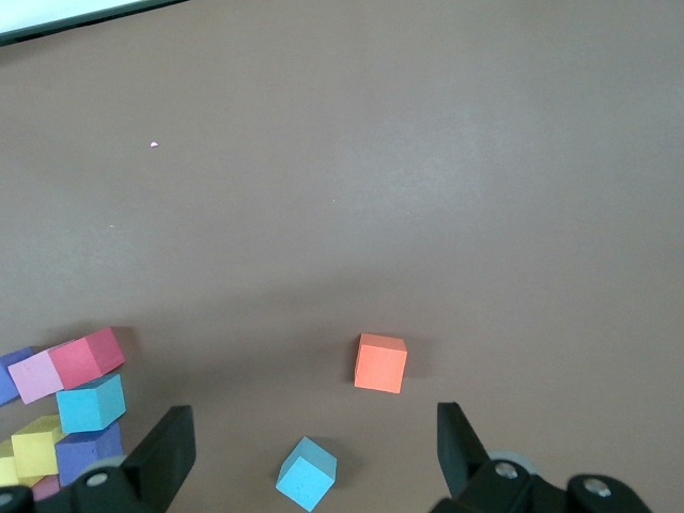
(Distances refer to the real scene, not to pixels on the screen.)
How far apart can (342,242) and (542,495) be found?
19.90 inches

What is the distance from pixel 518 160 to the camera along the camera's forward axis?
1.887ft

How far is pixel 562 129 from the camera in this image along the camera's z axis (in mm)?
569

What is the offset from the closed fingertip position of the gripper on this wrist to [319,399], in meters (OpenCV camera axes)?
(-0.027, 0.151, 0.454)

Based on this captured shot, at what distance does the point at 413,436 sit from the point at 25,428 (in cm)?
57.6

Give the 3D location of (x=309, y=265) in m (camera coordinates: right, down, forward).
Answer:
(-0.051, 0.011, 0.602)

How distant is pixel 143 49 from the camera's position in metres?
0.585

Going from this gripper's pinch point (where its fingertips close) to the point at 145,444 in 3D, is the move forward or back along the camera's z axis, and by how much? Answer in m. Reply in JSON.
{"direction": "back", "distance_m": 0.043}

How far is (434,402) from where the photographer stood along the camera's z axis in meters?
0.611

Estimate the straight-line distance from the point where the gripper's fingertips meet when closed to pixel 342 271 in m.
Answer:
0.438

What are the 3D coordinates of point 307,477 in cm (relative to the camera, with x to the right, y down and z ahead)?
(-5.2, 30.3, 56.8)

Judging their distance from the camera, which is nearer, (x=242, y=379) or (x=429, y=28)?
(x=429, y=28)

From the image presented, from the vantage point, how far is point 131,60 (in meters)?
0.586

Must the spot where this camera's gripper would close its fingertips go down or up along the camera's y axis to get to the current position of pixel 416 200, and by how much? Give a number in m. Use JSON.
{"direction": "up", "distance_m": 0.142}

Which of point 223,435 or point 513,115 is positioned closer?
point 513,115

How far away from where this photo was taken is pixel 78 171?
604mm

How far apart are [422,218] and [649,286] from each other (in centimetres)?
33.7

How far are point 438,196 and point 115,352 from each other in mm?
532

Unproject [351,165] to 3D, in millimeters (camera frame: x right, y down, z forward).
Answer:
(9, -132, 587)

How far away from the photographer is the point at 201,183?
1.963 feet

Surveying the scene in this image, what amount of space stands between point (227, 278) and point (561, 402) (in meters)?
0.524

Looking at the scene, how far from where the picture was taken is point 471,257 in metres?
0.590

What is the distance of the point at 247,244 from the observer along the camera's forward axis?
0.603 metres

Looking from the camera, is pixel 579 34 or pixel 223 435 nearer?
pixel 579 34

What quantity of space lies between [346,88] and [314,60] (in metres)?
0.059
